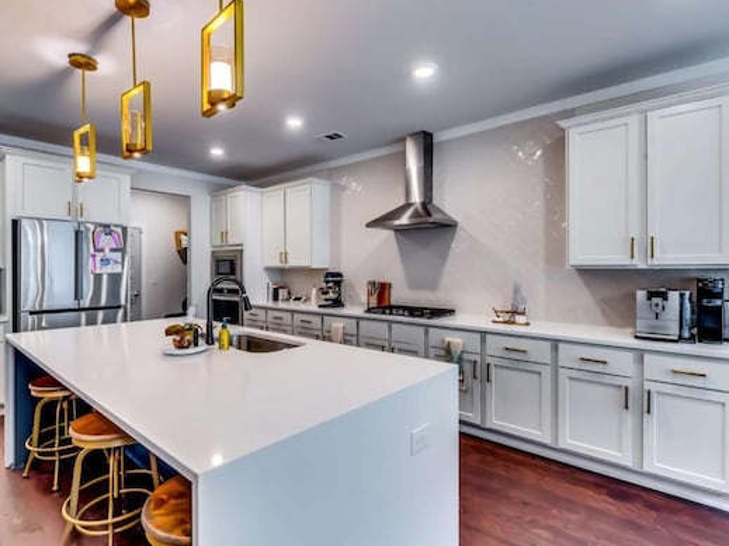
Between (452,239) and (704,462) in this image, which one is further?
(452,239)

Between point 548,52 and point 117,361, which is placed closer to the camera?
point 117,361

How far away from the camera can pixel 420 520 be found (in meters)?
1.59

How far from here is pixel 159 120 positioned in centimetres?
342

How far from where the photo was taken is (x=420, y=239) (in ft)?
13.7

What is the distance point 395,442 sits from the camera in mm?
1464

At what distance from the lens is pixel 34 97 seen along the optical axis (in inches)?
114

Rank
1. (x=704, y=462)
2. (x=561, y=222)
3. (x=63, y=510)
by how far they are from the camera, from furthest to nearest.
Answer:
(x=561, y=222) > (x=704, y=462) > (x=63, y=510)

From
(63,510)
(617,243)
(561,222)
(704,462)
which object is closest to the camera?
(63,510)

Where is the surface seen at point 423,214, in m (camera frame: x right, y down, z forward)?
(0.52, -0.53, 3.71)

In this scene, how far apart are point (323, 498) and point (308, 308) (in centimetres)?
336

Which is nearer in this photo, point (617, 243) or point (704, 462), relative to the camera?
point (704, 462)

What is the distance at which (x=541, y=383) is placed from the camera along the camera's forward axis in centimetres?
293

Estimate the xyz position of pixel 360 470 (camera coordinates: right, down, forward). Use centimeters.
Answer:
(-2, 63, 131)

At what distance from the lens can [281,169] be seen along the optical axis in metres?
5.37

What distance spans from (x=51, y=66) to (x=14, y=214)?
1672 mm

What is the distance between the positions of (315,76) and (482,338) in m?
2.25

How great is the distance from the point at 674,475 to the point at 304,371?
2.25m

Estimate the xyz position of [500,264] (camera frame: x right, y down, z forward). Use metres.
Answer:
(1.18, -0.07, 3.67)

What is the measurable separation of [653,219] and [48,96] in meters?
4.25

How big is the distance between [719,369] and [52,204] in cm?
512

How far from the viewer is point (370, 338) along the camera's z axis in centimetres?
384

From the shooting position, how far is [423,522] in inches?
63.2
